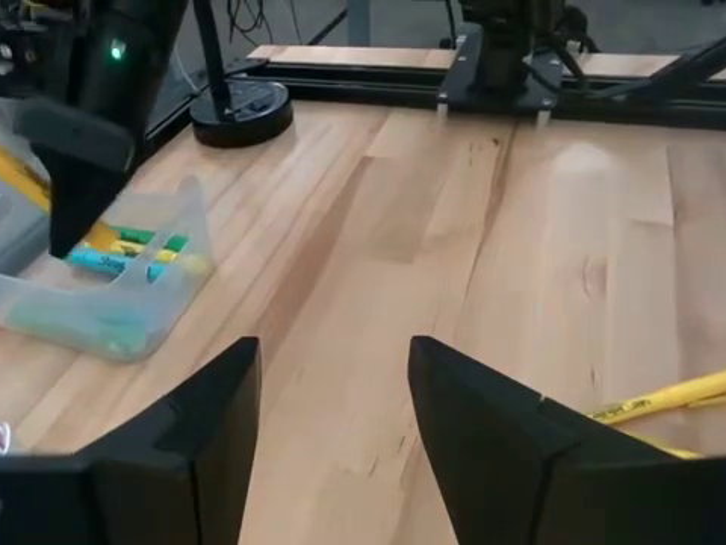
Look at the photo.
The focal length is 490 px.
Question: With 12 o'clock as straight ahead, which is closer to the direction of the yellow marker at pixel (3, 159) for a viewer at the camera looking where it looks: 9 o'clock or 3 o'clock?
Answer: 9 o'clock

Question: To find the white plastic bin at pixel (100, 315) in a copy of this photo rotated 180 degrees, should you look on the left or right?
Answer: right

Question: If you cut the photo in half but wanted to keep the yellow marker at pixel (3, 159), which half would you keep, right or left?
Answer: left

